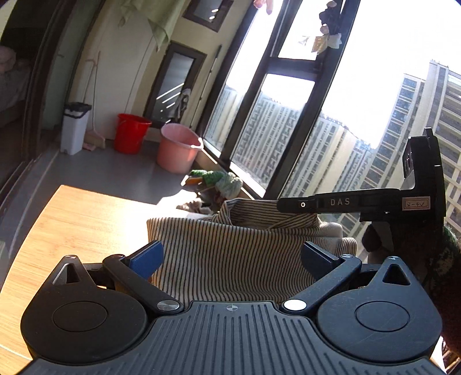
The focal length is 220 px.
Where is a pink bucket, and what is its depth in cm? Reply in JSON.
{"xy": [180, 147], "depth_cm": 181.2}
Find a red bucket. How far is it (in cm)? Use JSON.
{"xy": [132, 129], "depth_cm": 177.1}
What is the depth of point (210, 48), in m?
2.003
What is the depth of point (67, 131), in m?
1.281
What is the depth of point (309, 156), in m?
1.283
